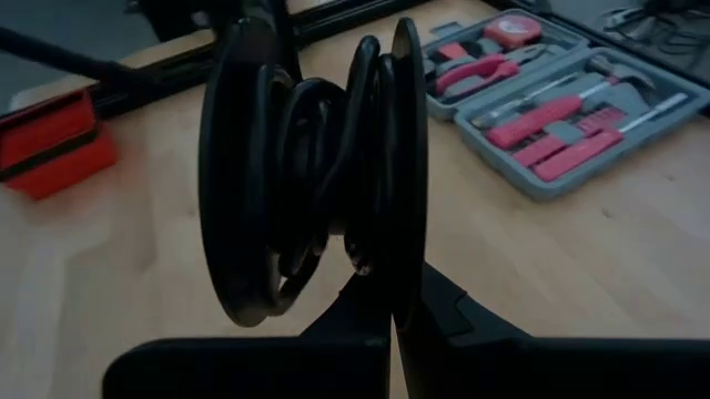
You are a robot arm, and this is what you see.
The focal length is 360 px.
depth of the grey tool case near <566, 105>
35.0 cm.
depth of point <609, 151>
30.5 cm.
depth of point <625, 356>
3.5 cm.
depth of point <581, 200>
30.2 cm.
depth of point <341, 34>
54.6 cm.
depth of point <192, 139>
43.4 cm.
